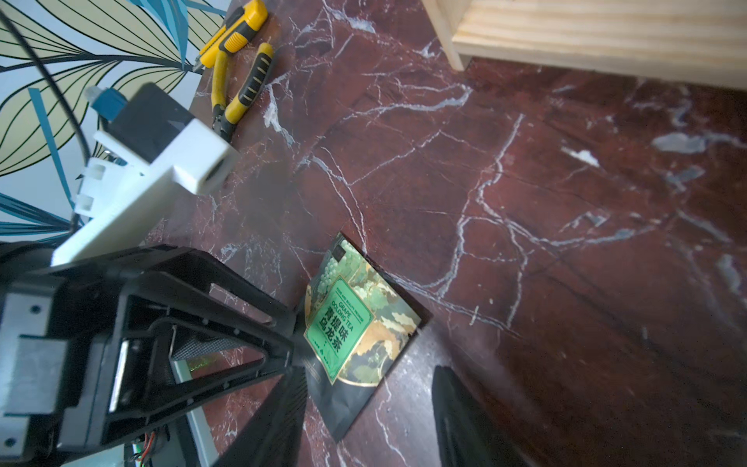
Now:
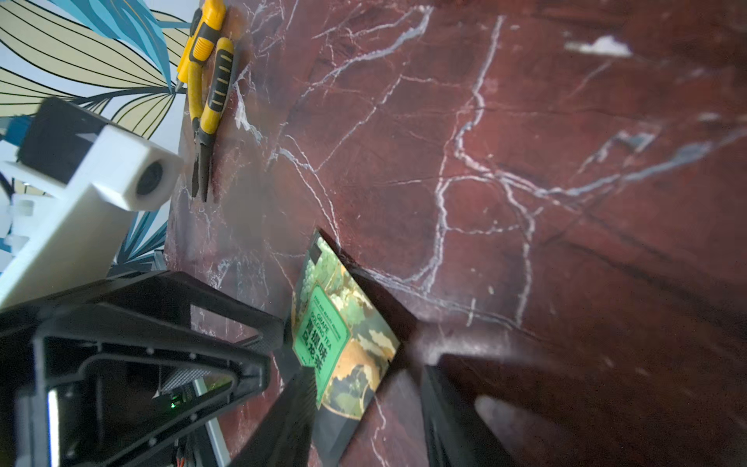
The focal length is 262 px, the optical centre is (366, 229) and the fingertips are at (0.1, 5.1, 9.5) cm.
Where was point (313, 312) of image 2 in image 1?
[334, 301]
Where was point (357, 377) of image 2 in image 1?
[377, 351]
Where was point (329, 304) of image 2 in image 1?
[352, 294]
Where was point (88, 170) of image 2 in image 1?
[172, 153]
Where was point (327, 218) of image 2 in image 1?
[356, 226]
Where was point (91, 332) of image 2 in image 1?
[163, 297]
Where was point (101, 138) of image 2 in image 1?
[188, 128]
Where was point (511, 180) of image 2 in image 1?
[515, 227]
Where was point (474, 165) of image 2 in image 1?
[490, 211]
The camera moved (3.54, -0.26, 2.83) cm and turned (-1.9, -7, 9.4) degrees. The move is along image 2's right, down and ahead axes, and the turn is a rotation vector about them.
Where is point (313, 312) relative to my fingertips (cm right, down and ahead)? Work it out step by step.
Match in image 1: (334, 301)
Lens distortion: small
With the camera's turn undone = (334, 301) rotated by (1.9, 7, -9.4) degrees = (377, 293)
Parallax in x = 377 - 313 = 64 px
Pixels from centre = 377 - 366 = 11 px
Depth = (focal length * move right - pixels from centre * move ahead) / parallax = (262 * 3.54 - 11 * 2.83) / 64 = (927.48 - 31.13) / 64 = 896.35 / 64 = 14.0 cm
Right of the camera ~ -2.9 cm
Down from the camera ~ 4.1 cm
From the fingertips = (right, down, depth) - fingertips = (-2.9, 4.1, 14.0) - (0.1, 5.1, 9.5) = (-3.0, -1.0, 4.5) cm
Between the fingers? no
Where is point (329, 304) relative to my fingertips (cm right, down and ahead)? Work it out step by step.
Match in image 1: (352, 294)
Lens distortion: small
With the camera's turn undone = (352, 294) rotated by (1.9, 7, -9.4) degrees = (394, 284)
Parallax in x = 394 - 329 = 65 px
Pixels from centre = 394 - 366 = 28 px
Depth = (focal length * move right - pixels from centre * move ahead) / parallax = (262 * 3.54 - 28 * 2.83) / 65 = (927.48 - 79.24) / 65 = 848.24 / 65 = 13.0 cm
Right of the camera ~ -1.9 cm
Down from the camera ~ 3.5 cm
From the fingertips = (right, down, depth) - fingertips = (-1.9, 3.5, 13.0) - (0.1, 5.1, 9.5) = (-2.0, -1.6, 3.5) cm
Between the fingers? no
